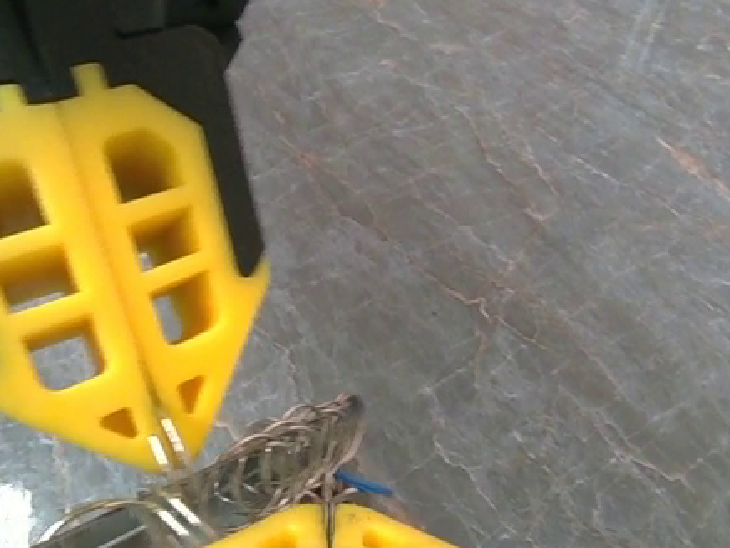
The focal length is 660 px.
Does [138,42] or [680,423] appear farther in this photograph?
[680,423]

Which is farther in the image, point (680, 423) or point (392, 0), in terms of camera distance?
point (392, 0)

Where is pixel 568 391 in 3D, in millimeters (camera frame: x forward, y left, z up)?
(273, -84, -49)

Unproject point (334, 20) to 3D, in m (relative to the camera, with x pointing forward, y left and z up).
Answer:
(0.453, 0.022, 0.173)

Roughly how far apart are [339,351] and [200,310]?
0.567ft

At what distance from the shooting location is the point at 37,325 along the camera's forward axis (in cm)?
9.1

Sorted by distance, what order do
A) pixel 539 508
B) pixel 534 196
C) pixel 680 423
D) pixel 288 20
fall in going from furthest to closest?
pixel 288 20 → pixel 534 196 → pixel 680 423 → pixel 539 508

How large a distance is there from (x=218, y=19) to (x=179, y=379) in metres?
0.079

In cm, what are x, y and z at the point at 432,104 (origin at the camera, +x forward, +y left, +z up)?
(39.6, -4.0, 10.1)

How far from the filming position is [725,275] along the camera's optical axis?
31.8cm

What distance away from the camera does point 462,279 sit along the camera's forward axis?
1.015 feet

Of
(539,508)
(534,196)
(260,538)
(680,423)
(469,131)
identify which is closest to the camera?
(260,538)

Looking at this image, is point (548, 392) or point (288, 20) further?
point (288, 20)

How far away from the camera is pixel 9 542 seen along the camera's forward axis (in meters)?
0.222

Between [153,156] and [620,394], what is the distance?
23.1cm

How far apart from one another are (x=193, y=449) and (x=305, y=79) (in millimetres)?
334

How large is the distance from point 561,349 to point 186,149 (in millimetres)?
223

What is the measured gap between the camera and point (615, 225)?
337 mm

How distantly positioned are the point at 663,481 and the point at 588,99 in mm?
243

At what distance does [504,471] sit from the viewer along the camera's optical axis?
0.249 m

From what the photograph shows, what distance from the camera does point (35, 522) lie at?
8.92 inches

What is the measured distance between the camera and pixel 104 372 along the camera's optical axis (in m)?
0.098

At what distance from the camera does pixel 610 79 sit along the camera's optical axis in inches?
16.54
